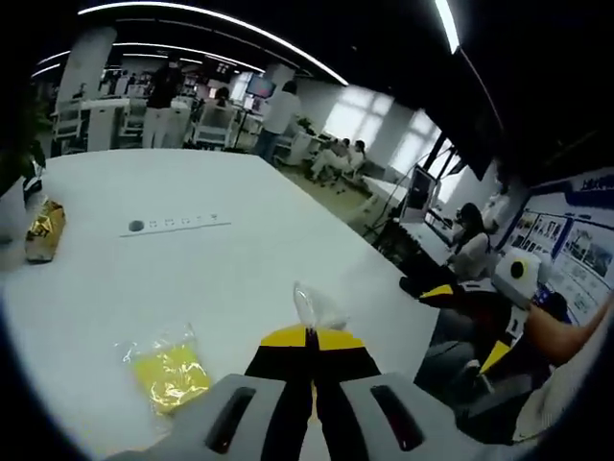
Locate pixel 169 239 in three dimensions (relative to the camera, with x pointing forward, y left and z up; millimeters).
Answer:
(358, 304, -19)

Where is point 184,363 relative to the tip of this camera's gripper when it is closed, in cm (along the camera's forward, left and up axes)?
(4.2, 14.7, -10.7)

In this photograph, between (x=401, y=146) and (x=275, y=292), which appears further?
(x=401, y=146)

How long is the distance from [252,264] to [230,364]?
225 millimetres

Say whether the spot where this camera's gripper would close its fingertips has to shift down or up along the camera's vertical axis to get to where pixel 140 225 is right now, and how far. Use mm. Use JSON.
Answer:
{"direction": "up", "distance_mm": 63}

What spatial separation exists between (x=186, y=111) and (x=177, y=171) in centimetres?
246.2

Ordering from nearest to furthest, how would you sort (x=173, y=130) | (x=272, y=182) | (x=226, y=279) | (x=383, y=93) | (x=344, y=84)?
(x=226, y=279)
(x=272, y=182)
(x=173, y=130)
(x=383, y=93)
(x=344, y=84)

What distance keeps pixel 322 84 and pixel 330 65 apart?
3.783 feet

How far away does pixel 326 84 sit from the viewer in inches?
192.43

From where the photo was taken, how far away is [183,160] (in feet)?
2.263

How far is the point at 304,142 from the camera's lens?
4002 millimetres

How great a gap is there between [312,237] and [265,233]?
149 mm

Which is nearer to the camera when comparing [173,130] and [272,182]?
[272,182]

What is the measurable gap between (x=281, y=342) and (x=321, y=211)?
29.01 inches

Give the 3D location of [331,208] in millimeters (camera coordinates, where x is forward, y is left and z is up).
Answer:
(3102, -312, 334)

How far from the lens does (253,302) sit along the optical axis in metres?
0.341

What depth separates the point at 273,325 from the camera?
31.9 cm

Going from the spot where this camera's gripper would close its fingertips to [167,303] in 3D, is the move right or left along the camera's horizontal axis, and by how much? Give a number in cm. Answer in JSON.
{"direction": "left", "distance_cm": 23.0}

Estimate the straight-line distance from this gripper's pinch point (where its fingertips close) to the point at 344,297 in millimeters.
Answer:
351

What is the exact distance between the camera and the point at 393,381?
4.9 centimetres

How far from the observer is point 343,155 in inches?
152.57

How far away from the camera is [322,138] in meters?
4.688

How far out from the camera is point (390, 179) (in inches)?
172.65

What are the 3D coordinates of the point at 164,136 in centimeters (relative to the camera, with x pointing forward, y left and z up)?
(199.8, 198.4, 126.8)

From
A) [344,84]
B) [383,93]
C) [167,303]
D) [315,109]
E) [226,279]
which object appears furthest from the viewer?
[315,109]

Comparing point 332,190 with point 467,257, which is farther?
point 332,190

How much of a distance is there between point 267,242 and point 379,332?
1.135ft
